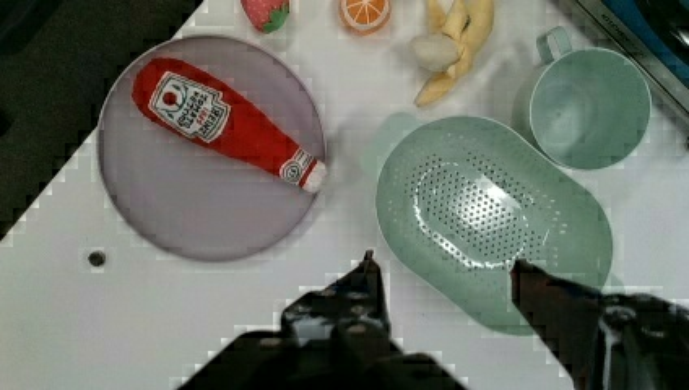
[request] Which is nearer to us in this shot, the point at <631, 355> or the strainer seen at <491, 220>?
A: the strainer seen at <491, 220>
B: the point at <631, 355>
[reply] B
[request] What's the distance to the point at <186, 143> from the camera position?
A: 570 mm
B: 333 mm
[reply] A
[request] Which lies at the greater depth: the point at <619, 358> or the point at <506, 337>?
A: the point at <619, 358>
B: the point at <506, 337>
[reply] B
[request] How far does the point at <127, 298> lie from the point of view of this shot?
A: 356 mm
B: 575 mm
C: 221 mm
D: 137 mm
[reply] B
